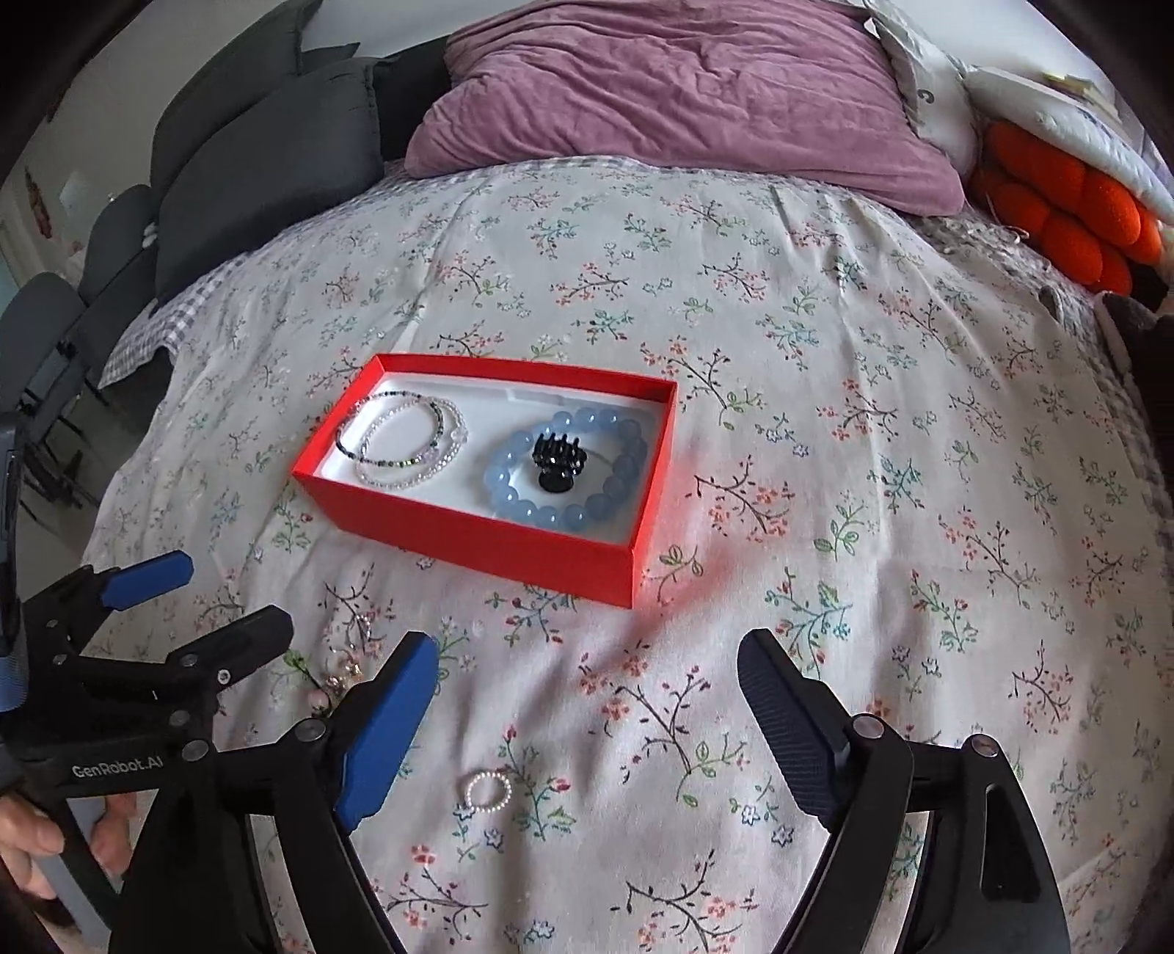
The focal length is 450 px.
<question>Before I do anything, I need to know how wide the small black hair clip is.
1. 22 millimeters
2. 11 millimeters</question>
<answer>1.</answer>
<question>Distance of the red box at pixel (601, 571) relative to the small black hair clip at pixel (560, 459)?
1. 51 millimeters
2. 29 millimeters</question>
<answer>1.</answer>
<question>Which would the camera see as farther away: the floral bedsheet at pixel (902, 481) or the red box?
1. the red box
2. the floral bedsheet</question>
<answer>2.</answer>
